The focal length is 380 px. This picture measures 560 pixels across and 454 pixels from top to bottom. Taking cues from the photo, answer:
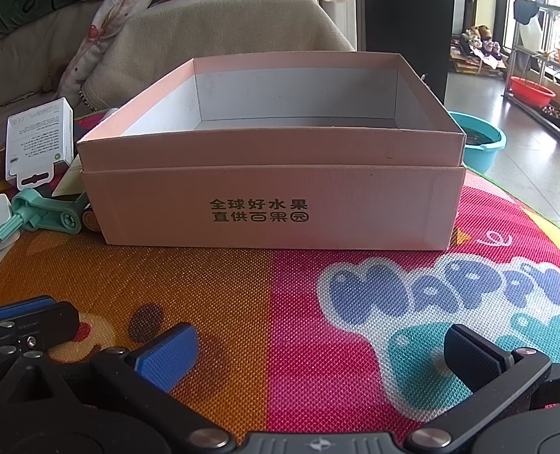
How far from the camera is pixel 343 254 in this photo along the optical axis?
0.20 m

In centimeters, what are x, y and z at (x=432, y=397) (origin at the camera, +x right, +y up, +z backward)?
(5.7, -6.6, -12.5)

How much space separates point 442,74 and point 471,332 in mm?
1015

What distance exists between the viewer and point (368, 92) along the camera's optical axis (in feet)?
1.07

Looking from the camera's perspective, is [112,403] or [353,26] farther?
[353,26]

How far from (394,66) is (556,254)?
211mm

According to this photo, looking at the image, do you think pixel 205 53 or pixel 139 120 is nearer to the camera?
pixel 139 120

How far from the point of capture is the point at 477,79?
2547mm

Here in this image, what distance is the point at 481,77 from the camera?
2.60 m

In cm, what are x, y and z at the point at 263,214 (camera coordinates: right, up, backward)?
(-0.8, 0.6, -18.8)

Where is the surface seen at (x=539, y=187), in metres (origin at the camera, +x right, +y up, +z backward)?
(1.039, 0.171, -1.260)

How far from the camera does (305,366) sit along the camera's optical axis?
0.14 meters

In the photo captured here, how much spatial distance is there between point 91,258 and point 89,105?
0.33 meters

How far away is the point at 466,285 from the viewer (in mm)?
170

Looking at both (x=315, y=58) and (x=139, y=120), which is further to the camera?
(x=315, y=58)

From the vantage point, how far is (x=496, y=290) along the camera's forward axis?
165 mm

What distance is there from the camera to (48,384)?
6.5 centimetres

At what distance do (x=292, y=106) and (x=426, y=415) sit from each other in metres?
0.29

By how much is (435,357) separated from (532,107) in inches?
100.13

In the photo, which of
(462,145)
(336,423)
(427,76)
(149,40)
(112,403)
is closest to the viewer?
(112,403)

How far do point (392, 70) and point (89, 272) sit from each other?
0.953ft

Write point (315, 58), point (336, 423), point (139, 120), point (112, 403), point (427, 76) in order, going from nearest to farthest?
point (112, 403), point (336, 423), point (139, 120), point (315, 58), point (427, 76)

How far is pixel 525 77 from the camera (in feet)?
7.04
